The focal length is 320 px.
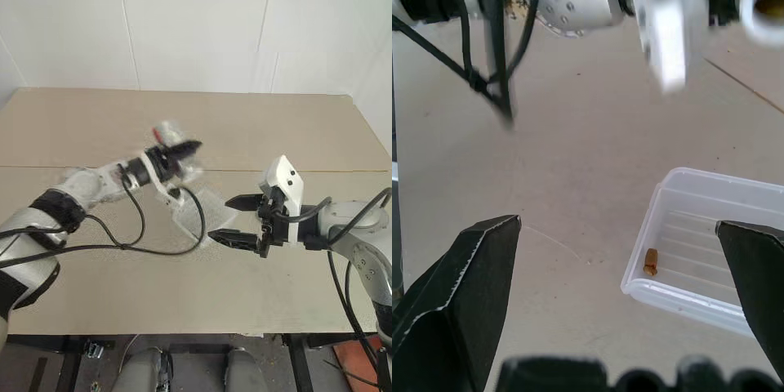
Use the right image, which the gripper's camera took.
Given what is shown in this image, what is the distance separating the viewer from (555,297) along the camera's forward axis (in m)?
0.246

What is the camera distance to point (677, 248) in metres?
0.258

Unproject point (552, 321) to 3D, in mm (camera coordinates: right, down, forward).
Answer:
(-26, 92, 235)

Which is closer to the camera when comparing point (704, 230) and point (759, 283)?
point (759, 283)

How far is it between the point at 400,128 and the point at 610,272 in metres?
0.319

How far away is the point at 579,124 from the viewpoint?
14.53 inches

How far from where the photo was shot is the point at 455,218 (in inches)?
11.95

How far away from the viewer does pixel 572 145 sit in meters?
0.349

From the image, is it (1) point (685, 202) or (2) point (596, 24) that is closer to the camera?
(2) point (596, 24)

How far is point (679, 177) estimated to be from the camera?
10.10 inches

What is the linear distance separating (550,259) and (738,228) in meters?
0.196

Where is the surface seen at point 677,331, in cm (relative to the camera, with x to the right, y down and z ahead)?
(6.2, 9.3, 21.9)

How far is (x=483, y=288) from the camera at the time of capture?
7.2 centimetres

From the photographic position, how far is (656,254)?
0.251m

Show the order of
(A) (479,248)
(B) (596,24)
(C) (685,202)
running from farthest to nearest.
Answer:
(C) (685,202), (B) (596,24), (A) (479,248)

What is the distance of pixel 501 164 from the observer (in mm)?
342

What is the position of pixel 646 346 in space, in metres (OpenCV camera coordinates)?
(0.040, 0.102, 0.216)

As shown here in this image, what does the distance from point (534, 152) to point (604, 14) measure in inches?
7.18

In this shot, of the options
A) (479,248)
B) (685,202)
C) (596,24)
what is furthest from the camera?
(685,202)

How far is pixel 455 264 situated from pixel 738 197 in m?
0.235

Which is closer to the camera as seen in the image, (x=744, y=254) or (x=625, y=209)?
(x=744, y=254)

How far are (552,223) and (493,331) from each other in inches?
8.38

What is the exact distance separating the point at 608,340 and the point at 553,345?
0.126 ft
